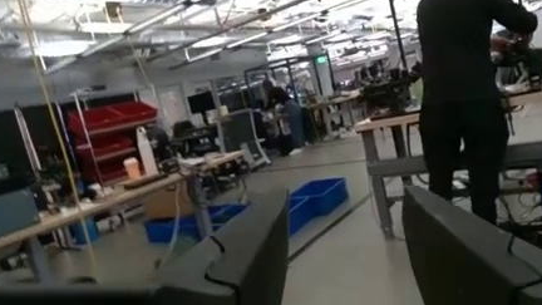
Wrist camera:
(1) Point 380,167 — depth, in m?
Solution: 2.65 m.
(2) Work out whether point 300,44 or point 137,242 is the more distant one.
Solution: Point 300,44.
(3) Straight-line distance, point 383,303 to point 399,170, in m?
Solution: 0.87 m.
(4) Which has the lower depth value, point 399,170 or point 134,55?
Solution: Point 399,170.
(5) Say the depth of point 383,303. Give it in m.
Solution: 2.05 m.
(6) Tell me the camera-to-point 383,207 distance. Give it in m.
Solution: 2.77 m.
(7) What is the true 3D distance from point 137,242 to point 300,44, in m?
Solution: 3.28 m.
